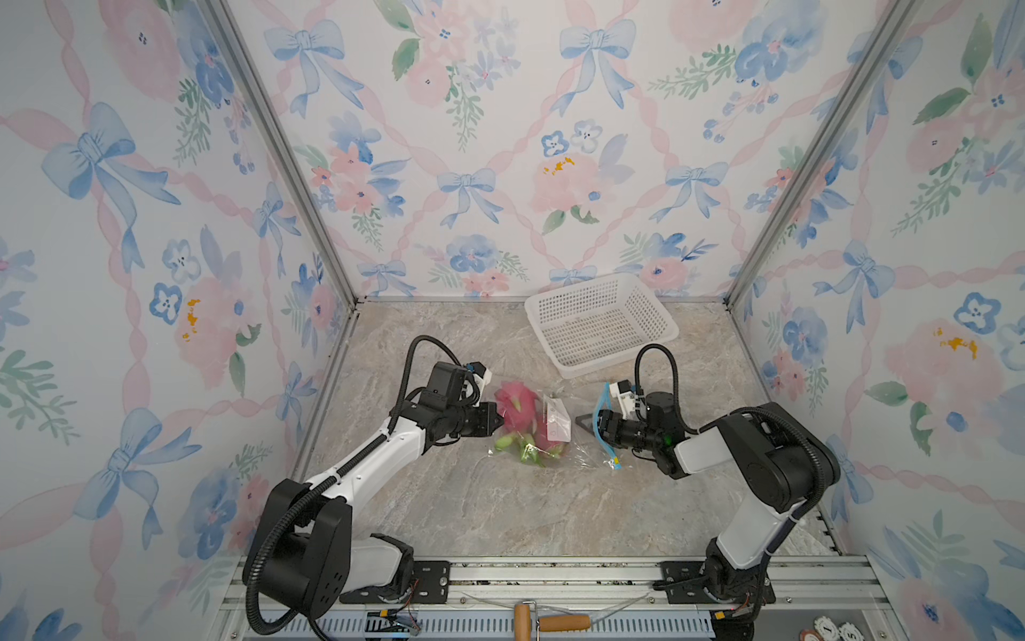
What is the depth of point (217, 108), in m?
0.718
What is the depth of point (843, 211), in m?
0.845
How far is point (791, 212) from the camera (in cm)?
99.2
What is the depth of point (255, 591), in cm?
36.6
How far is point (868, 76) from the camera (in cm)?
76.2
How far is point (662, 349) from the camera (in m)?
0.799
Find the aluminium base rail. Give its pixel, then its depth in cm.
(616, 598), 74.3 cm
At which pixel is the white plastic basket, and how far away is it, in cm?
(593, 326), 115.6 cm
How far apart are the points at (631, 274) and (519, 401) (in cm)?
54.9
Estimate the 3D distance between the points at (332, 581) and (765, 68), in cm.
111.8
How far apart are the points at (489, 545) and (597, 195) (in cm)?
84.2
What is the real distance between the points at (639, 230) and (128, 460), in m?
1.112
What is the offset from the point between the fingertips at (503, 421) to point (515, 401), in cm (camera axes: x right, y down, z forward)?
2.7, -3.9, 2.2
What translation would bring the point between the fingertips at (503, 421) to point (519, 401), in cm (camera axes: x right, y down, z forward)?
3.6, -3.7, 3.0
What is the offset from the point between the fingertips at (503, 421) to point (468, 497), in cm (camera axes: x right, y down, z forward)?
-7.3, 16.4, 0.2
